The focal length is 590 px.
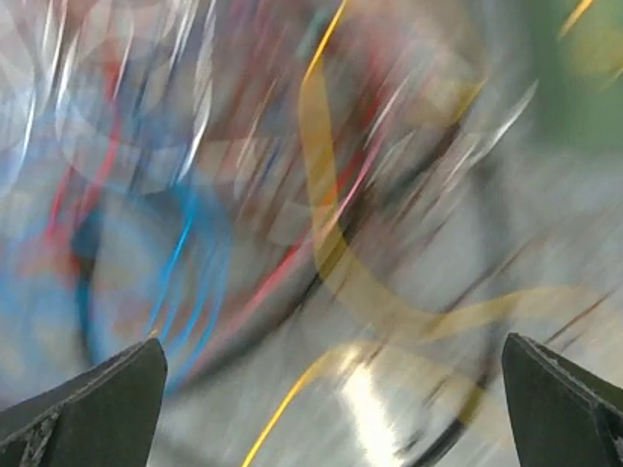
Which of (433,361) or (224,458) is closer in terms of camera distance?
(224,458)

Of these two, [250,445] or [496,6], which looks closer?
[250,445]

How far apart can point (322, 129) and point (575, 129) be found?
0.514 feet

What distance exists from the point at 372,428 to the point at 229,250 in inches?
4.65

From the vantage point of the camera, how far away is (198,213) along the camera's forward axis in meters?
0.303

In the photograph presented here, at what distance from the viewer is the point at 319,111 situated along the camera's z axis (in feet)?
1.068

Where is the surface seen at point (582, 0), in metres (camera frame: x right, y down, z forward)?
(0.172, -0.147, 0.377)

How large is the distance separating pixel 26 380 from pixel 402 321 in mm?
188

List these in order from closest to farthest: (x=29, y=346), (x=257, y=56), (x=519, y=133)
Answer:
(x=29, y=346) < (x=257, y=56) < (x=519, y=133)

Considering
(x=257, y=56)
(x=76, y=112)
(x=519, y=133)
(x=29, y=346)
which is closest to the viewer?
(x=29, y=346)

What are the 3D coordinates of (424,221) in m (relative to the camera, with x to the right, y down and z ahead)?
(0.062, -0.006, 0.327)

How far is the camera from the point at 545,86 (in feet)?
1.172

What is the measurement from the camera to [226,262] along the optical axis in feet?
0.987

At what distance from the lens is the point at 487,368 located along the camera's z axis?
31.7 cm

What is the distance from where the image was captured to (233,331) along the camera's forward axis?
29.5 cm

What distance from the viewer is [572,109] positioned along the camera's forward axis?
0.360 metres

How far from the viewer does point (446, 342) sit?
0.317 m

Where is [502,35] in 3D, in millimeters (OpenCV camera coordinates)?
(116, -120, 363)

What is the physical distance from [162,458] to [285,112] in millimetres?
187

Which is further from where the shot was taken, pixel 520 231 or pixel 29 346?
pixel 520 231

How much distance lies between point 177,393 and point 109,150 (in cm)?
12.6

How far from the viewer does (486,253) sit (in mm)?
331

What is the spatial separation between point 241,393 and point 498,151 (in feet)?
0.655
